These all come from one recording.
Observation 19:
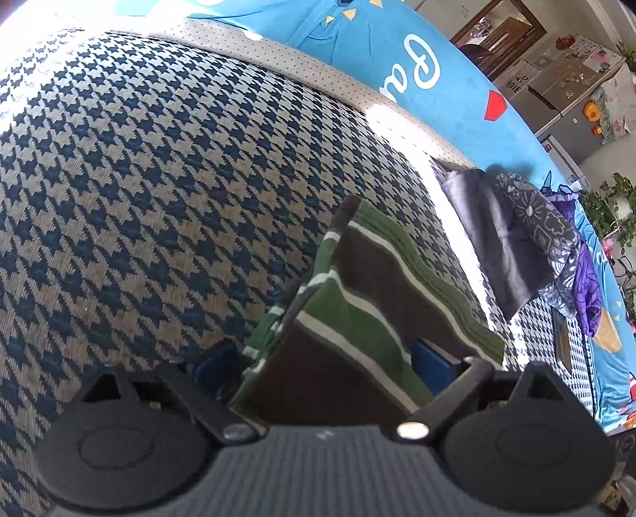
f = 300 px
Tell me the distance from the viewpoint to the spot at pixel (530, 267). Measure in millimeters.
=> 382 millimetres
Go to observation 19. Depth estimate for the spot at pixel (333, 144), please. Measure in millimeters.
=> 285 millimetres
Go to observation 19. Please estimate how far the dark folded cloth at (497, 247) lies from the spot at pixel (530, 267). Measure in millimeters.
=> 85 millimetres
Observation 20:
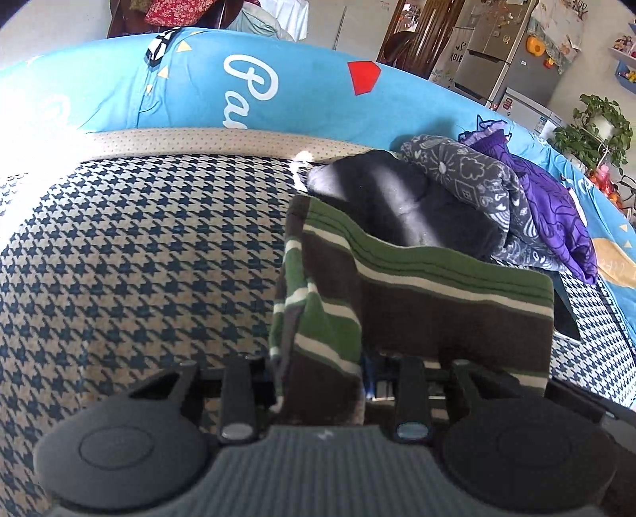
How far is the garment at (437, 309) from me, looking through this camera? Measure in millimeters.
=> 159 millimetres
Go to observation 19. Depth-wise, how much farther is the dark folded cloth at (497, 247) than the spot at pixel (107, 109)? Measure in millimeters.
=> 203 millimetres
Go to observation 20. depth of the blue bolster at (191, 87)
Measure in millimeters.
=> 319 millimetres
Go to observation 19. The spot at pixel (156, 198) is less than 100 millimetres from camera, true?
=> no
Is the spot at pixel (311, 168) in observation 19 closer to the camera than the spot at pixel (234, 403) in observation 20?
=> no
